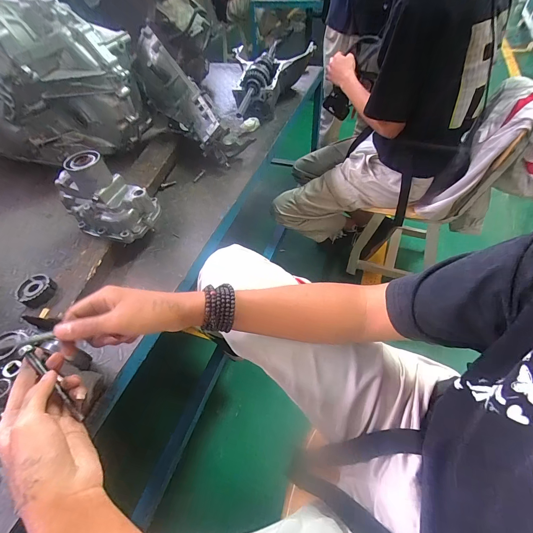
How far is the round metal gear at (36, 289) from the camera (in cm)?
52.2
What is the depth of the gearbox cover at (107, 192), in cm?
58.6
